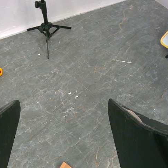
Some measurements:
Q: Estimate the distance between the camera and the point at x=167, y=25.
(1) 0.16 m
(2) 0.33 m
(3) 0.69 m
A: (3) 0.69 m
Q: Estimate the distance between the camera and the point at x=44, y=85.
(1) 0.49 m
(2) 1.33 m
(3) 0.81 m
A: (1) 0.49 m
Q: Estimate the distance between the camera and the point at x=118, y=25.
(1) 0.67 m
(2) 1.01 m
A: (1) 0.67 m
